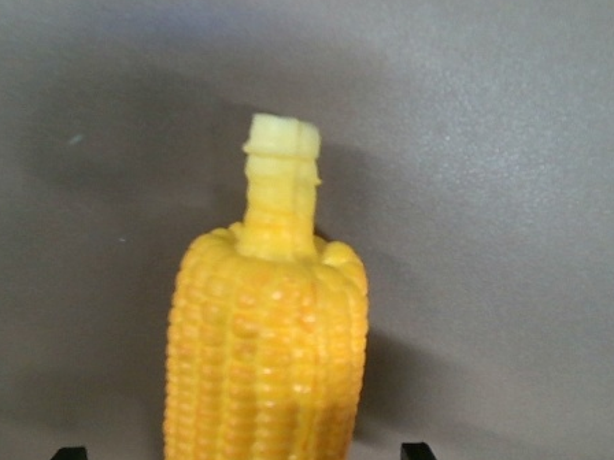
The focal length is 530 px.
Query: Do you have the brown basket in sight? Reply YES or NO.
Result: NO
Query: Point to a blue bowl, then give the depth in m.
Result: blue bowl not visible
